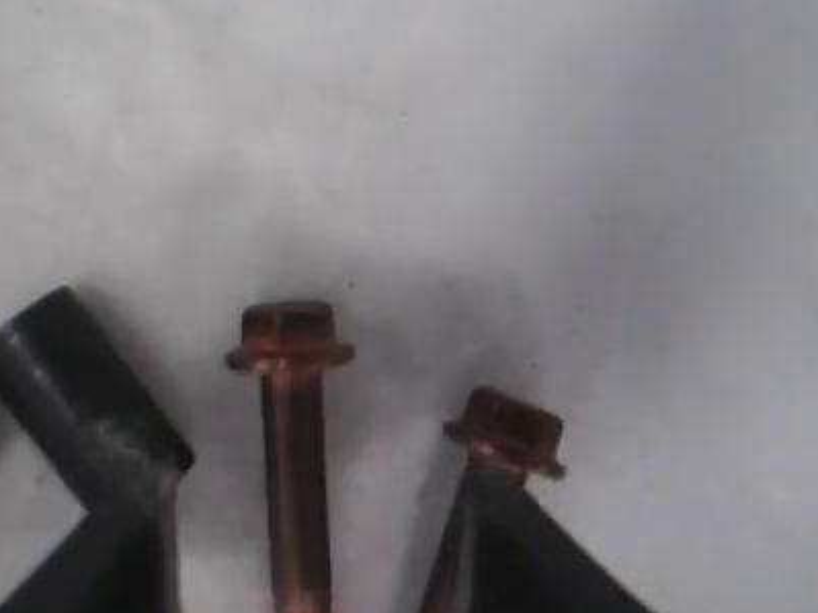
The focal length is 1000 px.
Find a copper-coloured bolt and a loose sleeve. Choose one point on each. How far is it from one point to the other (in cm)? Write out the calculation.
Copper-coloured bolt: at (294, 431), depth ≈ 15.8 cm
Loose sleeve: at (68, 376), depth ≈ 15.0 cm
Gap in the image plane ≈ 3.5 cm
Depth gap = 15.8 − 15.0 = 0.8 cm
Distance = √(gap in the image plane² + depth gap²) = √(3.5² + 0.8²) = 3.6 cm
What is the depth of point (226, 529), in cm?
16.7
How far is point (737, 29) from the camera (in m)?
0.185
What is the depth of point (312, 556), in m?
0.159
